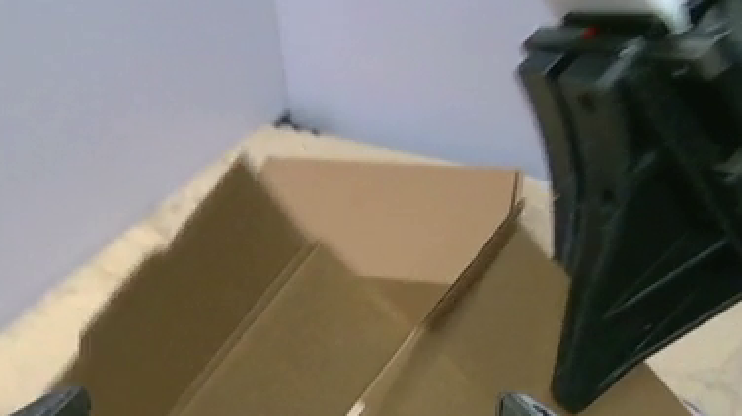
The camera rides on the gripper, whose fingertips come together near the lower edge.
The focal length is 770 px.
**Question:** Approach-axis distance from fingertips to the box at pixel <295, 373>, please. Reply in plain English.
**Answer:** It's 4.8 centimeters.

